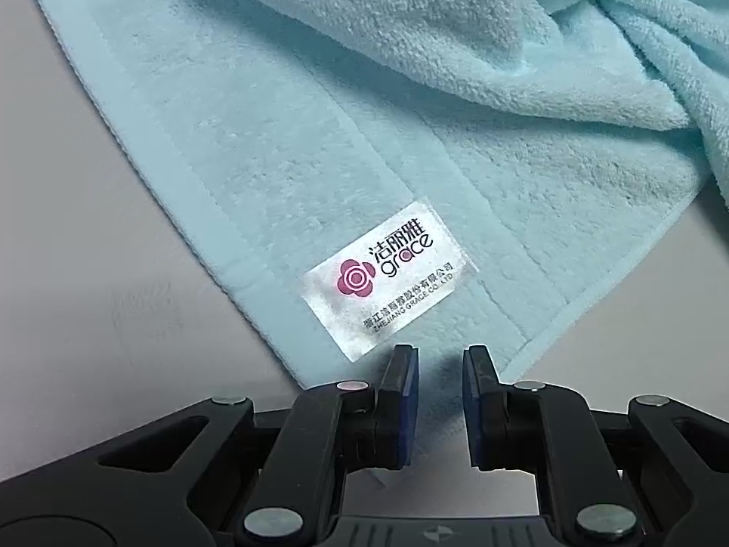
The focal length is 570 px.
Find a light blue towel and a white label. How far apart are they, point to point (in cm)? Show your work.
Light blue towel: at (352, 29), depth ≈ 15.9 cm
White label: at (388, 288), depth ≈ 17.5 cm
Gap in the image plane ≈ 7.8 cm
Depth gap = 17.5 - 15.9 = 1.6 cm
Straight-line distance = √(gap in the image plane² + depth gap²) = √(7.8² + 1.6²) = 8.0 cm
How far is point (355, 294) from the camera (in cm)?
17.1
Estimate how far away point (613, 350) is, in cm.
19.5
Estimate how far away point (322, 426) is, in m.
0.09
